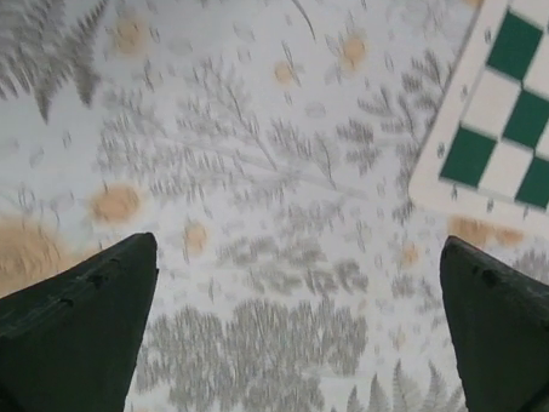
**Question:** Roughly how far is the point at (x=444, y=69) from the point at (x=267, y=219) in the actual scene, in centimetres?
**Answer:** 13.7 centimetres.

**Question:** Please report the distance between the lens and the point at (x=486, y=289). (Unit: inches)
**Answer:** 4.3 inches.

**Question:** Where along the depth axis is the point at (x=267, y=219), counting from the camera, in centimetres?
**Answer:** 29.4 centimetres.

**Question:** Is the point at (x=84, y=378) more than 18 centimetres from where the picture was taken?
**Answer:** No.

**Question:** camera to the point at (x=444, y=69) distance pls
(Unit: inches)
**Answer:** 11.8 inches.

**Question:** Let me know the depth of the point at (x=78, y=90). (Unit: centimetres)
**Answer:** 23.6 centimetres.

